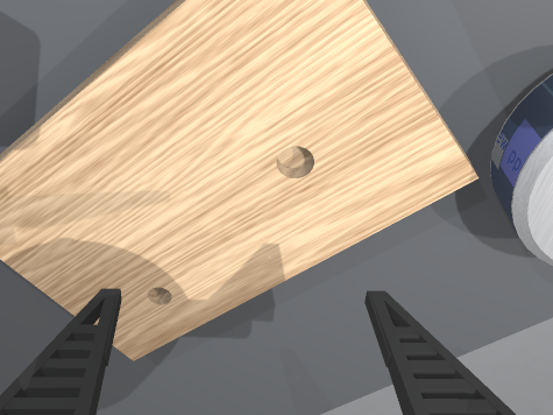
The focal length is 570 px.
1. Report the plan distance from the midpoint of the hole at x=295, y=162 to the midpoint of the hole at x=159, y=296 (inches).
3.8 inches
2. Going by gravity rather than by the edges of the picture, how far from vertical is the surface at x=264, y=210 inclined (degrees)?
90 deg
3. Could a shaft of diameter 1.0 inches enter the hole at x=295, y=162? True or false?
false
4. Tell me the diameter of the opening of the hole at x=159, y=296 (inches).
0.5 inches
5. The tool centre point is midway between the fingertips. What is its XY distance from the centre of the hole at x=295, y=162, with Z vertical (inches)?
0.7 inches
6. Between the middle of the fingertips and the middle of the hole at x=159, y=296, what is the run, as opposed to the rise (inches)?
3.3 inches
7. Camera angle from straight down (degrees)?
35 deg
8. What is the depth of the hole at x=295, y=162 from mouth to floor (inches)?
0.3 inches
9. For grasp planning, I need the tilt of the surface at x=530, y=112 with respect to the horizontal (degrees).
90 deg
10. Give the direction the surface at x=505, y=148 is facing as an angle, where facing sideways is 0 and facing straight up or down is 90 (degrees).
0 deg
